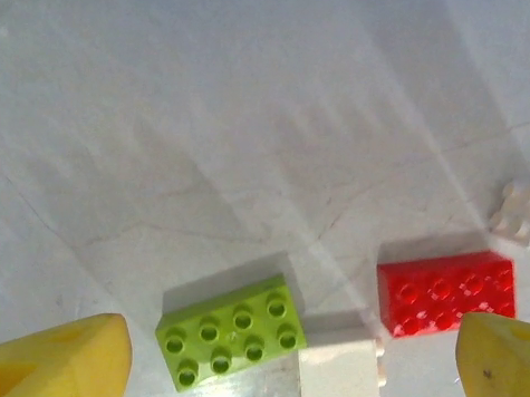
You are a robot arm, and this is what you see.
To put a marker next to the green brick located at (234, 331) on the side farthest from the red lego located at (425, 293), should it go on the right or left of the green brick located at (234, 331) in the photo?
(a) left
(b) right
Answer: a
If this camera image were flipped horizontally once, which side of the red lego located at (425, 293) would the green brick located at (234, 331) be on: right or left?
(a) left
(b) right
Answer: b
